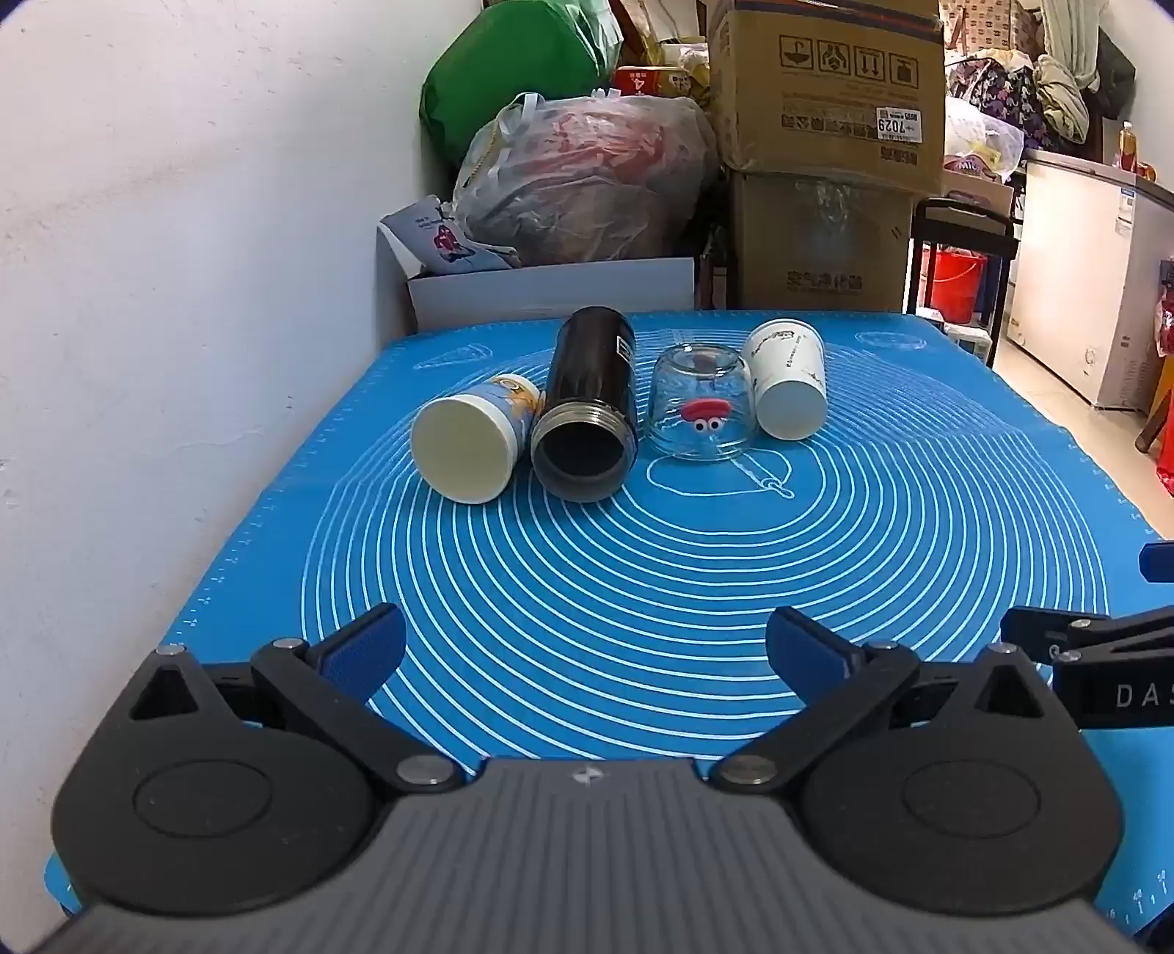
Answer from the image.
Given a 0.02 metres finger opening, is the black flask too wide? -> Yes.
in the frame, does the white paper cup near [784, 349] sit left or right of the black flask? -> right
